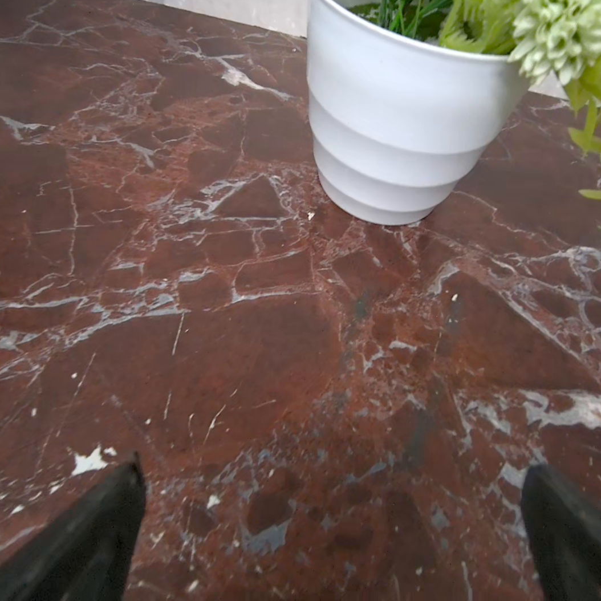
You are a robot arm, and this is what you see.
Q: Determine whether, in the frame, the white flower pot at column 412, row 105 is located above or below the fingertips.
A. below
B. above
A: B. above
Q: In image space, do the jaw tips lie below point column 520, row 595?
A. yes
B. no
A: B. no
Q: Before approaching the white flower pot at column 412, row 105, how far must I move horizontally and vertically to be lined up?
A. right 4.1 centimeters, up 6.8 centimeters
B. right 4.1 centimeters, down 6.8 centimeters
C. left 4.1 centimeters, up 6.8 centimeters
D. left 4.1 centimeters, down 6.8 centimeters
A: A. right 4.1 centimeters, up 6.8 centimeters
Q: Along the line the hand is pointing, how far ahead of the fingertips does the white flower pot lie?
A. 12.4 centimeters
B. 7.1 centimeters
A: A. 12.4 centimeters
